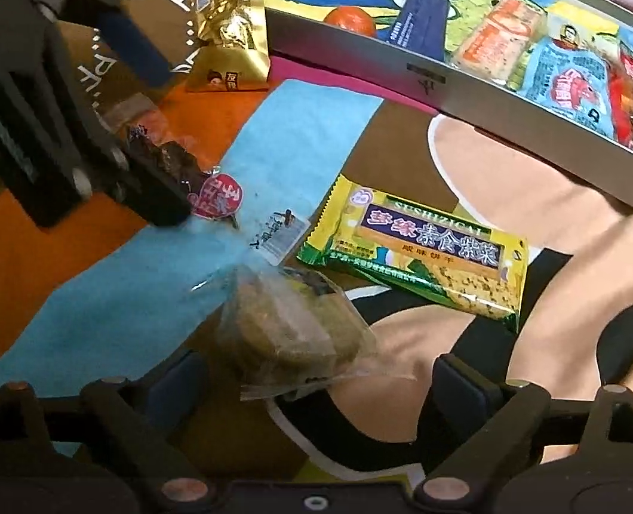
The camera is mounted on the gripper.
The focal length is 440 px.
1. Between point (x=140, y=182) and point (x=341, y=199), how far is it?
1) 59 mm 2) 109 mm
2
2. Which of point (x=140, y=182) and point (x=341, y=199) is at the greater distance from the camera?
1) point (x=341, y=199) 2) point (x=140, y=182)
1
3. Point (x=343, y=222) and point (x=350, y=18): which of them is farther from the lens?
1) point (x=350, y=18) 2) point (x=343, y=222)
1
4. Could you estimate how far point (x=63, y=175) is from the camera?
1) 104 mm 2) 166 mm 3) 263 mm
1
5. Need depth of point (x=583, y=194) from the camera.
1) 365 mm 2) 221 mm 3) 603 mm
2
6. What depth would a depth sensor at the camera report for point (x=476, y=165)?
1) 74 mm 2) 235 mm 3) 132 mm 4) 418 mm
2
